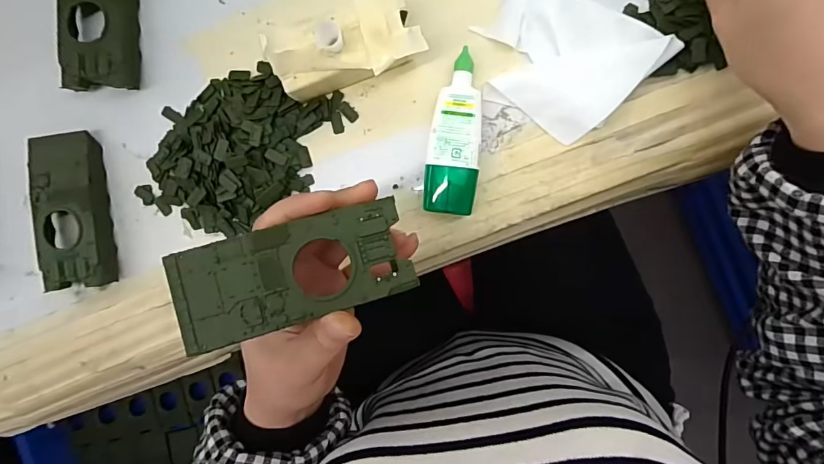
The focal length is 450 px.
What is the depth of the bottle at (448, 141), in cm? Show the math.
Edge pixels: (466, 46), (446, 214)
Actual size: about 10.4 cm
Size in the image = sqrt((466 - 446)^2 + (214 - 46)^2) = 169 px
Depth = focal length * actual size / size in the image = 450 * 10.4 / 169 = 27.7 cm
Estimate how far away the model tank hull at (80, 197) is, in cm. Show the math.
Edge pixels: (67, 132), (87, 286)
Actual size: about 10.7 cm
Size in the image = sqrt((87 - 67)^2 + (286 - 132)^2) = 155 px
Depth = focal length * actual size / size in the image = 450 * 10.7 / 155 = 31.1 cm
